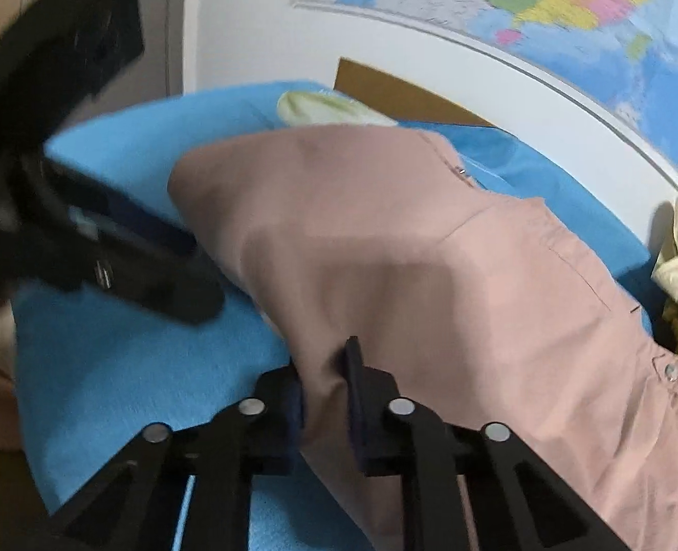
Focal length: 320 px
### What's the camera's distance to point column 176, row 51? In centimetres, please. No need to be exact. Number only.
93

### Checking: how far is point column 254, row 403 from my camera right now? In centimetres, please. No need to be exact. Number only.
7

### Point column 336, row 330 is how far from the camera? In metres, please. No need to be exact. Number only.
0.11

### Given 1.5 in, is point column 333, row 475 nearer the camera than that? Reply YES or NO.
NO

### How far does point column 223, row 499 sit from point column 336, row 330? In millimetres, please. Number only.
76

